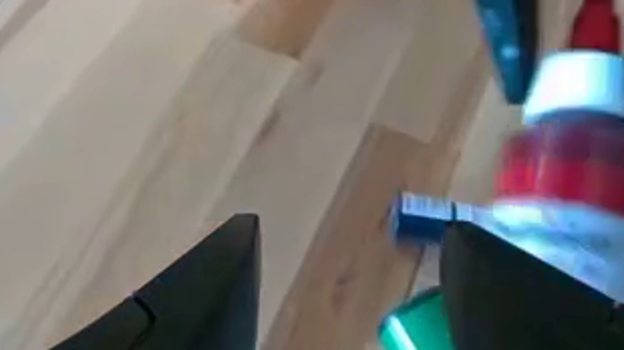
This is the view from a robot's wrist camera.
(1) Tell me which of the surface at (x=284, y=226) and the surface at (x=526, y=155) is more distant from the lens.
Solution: surface at (x=284, y=226)
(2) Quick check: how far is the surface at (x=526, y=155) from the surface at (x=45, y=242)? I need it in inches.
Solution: 7.8
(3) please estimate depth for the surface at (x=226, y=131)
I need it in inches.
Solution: 11.5
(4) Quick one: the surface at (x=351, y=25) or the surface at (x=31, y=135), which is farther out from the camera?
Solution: surface at (x=351, y=25)
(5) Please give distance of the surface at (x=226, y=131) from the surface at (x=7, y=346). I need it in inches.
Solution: 4.8
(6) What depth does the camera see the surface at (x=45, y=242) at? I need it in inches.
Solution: 10.3
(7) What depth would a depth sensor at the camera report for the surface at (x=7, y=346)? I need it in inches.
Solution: 9.4
